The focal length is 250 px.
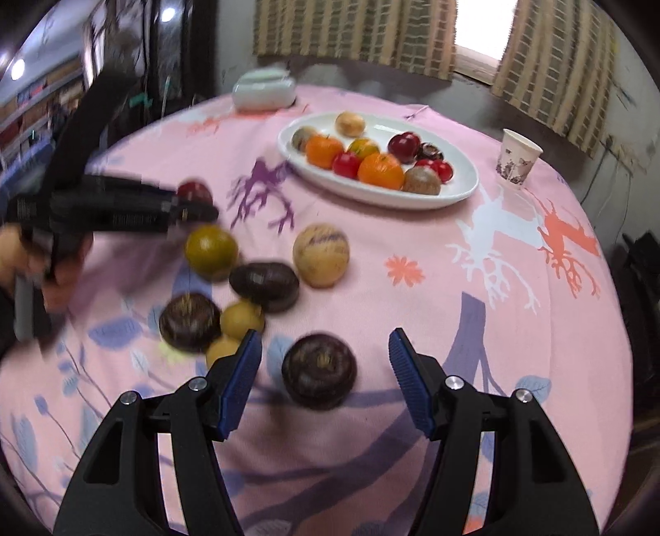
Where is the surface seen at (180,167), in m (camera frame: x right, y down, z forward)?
(-0.198, -0.138, 0.283)

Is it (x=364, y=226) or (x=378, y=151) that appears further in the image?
(x=378, y=151)

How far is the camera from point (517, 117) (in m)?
0.63

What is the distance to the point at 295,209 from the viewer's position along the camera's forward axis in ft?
0.76

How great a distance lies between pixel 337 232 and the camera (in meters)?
0.17

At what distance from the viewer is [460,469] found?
0.04 m

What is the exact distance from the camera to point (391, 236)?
0.21 m

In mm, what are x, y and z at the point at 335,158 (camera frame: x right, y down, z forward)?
(9, -115, 246)

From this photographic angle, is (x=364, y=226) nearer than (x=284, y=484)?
No

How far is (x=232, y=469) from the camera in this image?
99 millimetres

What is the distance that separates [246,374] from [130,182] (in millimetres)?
195

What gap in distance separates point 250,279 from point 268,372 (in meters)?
0.06

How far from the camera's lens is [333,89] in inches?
22.10

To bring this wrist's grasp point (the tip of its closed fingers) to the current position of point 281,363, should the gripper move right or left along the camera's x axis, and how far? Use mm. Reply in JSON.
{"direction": "left", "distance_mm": 28}

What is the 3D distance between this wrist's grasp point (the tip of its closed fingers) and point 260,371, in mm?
48

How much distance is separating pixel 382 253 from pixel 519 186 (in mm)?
310

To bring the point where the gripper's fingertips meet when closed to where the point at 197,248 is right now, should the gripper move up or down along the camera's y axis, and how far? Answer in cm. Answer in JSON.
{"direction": "up", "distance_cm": 5.1}

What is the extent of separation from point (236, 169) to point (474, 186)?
273 mm

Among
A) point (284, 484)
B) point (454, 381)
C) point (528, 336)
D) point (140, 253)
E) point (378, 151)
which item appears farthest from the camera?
point (378, 151)

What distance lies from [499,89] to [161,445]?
1.07 metres

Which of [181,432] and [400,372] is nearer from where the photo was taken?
[181,432]

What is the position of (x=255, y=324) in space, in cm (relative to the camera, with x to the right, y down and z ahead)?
(-4.1, 3.1, 13.9)

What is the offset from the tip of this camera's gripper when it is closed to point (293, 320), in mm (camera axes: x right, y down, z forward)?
(-23, -3, 33)

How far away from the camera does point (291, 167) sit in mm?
283

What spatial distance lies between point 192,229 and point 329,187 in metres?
0.14

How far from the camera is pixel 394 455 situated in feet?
0.36

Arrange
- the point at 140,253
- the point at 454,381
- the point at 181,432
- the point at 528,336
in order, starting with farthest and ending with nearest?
the point at 140,253, the point at 528,336, the point at 454,381, the point at 181,432
